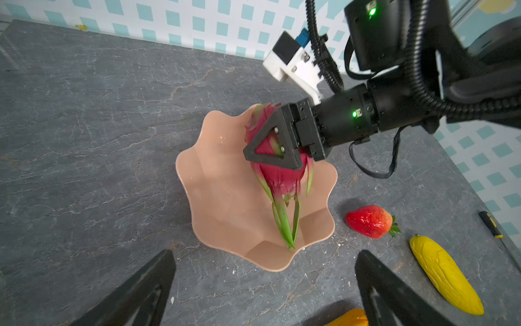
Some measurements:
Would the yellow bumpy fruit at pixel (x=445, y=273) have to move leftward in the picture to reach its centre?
yes
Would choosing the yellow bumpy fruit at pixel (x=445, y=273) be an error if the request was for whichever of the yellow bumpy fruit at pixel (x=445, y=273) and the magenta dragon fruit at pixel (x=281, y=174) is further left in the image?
yes
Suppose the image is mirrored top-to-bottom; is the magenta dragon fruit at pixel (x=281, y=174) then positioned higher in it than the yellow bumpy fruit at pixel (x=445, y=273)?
no
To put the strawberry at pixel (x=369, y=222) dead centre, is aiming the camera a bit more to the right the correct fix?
yes
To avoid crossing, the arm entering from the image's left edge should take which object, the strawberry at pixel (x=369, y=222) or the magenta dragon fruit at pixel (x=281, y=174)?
the magenta dragon fruit
